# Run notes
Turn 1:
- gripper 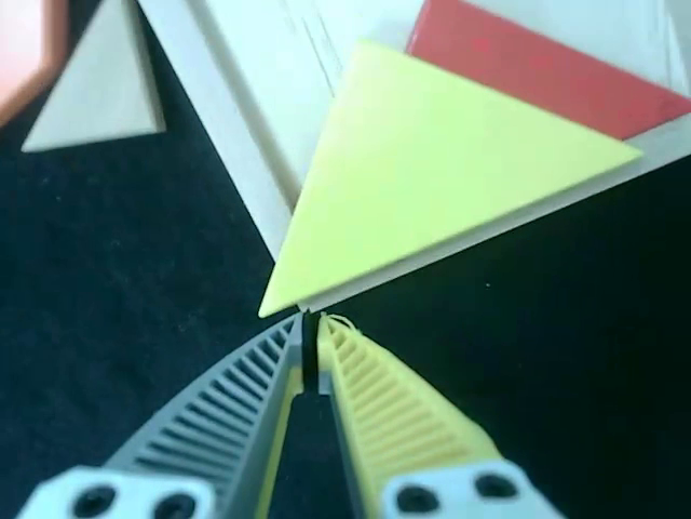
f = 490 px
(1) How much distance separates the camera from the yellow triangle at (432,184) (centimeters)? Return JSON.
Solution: {"result_cm": 11}
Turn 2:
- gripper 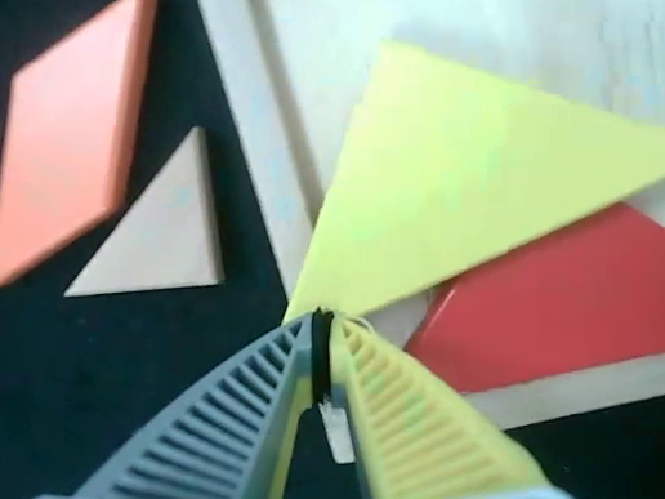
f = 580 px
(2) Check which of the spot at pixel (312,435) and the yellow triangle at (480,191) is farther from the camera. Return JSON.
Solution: {"result": "spot at pixel (312,435)"}
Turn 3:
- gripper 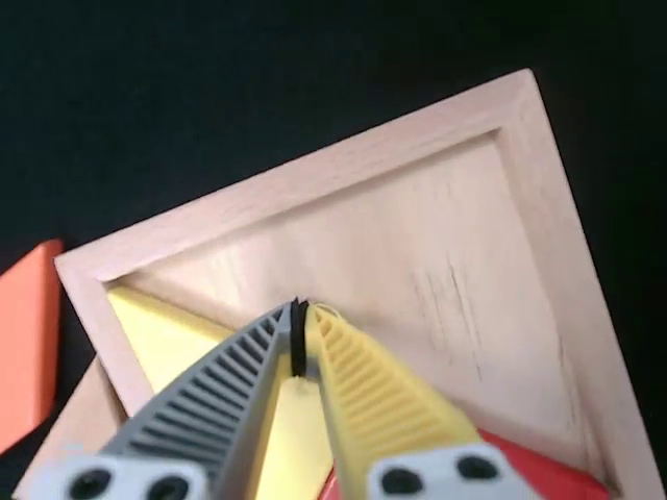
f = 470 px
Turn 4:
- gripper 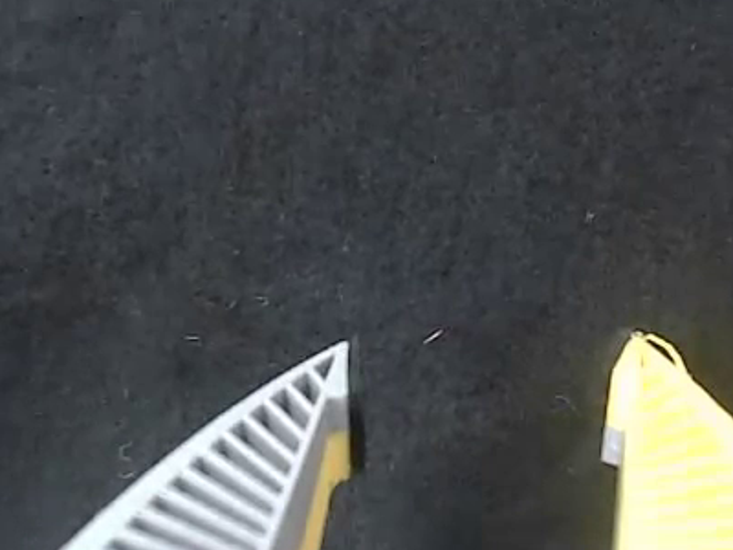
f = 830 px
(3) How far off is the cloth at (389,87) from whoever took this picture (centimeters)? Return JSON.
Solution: {"result_cm": 17}
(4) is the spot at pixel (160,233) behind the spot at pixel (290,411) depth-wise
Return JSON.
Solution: {"result": true}
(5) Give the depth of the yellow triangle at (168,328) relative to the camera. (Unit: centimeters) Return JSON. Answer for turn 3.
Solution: {"result_cm": 11}
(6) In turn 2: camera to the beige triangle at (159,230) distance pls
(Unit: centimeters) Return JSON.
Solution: {"result_cm": 13}
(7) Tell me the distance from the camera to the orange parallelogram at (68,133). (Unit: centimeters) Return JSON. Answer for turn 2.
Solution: {"result_cm": 13}
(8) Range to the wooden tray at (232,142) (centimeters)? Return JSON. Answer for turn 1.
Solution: {"result_cm": 12}
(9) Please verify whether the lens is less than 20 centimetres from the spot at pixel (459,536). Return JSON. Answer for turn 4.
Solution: {"result": true}
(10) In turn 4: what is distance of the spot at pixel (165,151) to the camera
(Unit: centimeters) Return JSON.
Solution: {"result_cm": 17}
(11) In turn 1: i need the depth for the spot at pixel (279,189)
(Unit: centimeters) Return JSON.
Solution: {"result_cm": 12}
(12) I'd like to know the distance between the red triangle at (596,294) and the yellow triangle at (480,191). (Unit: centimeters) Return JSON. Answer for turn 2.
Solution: {"result_cm": 3}
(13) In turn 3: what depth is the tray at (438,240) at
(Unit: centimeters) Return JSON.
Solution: {"result_cm": 11}
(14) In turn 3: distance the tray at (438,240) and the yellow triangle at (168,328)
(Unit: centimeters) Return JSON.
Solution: {"result_cm": 7}
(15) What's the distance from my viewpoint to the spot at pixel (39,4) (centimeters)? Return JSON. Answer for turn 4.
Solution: {"result_cm": 18}
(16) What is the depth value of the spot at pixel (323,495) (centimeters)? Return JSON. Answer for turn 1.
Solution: {"result_cm": 15}
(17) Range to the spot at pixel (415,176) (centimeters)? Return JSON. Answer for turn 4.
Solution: {"result_cm": 16}
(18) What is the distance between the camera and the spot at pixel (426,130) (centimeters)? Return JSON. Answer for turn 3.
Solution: {"result_cm": 11}
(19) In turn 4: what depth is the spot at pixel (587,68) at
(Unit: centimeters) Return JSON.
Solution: {"result_cm": 17}
